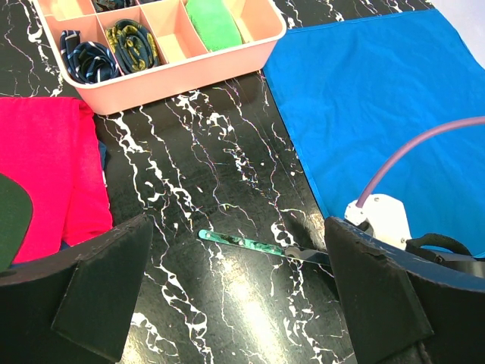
(1) Compute the lateral displacement of the tray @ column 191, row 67 from the center of the fingertips. Use millimeters.
Solution: Best guess: 70 millimetres left.
(2) How far away from the fingertips is the red cloth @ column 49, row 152, in millimeters?
Solution: It's 316 millimetres.
(3) How far forward, along the gripper's axis, is the tray from the tips of the jaws, in millimeters?
Solution: 292 millimetres forward.
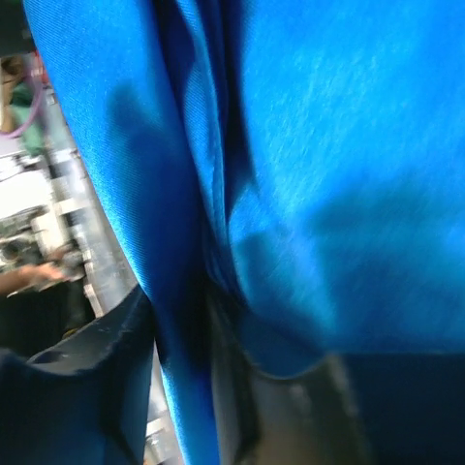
(4) Compute the lateral displacement of the blue cloth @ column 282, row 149 from the center of the fingertips. Use millimeters.
Solution: Best guess: 26 millimetres right.
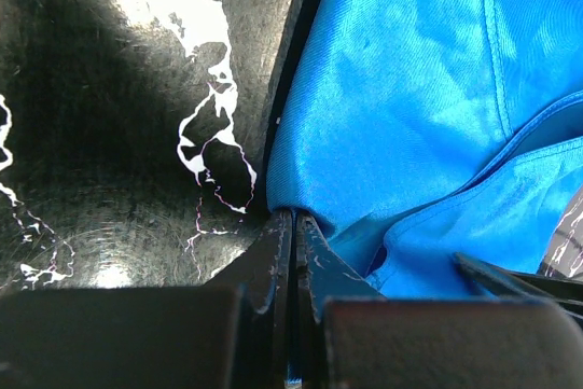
(5) Compute the lateral displacement of the darker blue cloth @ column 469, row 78 from the center of the fingertips. Use millimeters.
Solution: Best guess: 70 millimetres right.
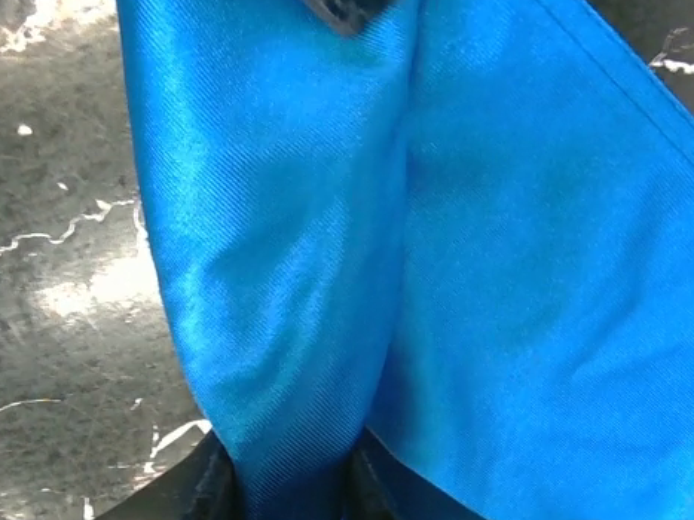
(6) Compute the lateral displacement of the blue cloth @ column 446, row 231 from the center of the fingertips. Use millimeters.
Solution: Best guess: 35 millimetres right.
